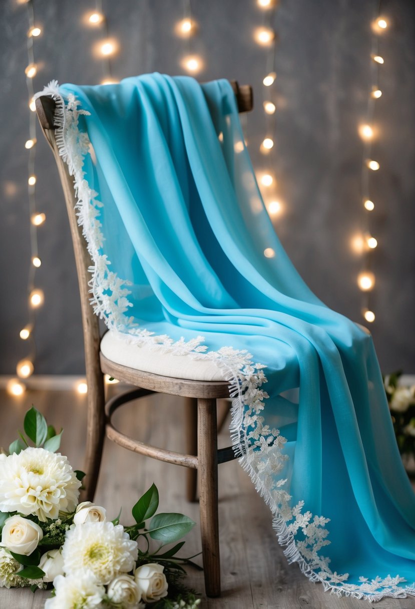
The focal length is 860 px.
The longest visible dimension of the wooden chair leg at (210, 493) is 0.42 meters.
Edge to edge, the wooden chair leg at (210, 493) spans 0.04 meters.
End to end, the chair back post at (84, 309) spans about 0.96 meters.
